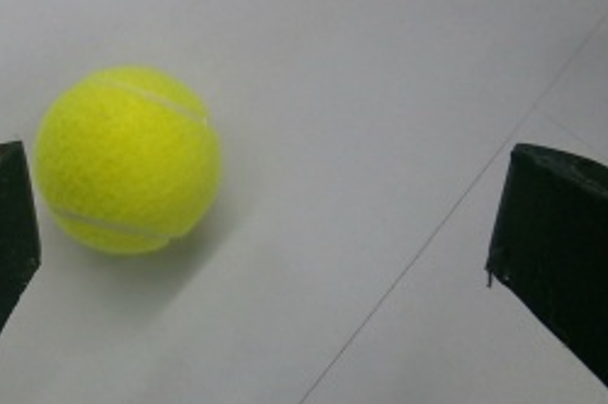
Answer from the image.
<question>How wide do my fingers need to spread to hold the ball at 127,161?
A: 6 centimeters
B: 9 centimeters
C: 4 centimeters</question>
<answer>A</answer>
<question>The ball at 127,161 — depth?
A: 16 centimeters
B: 26 centimeters</question>
<answer>A</answer>
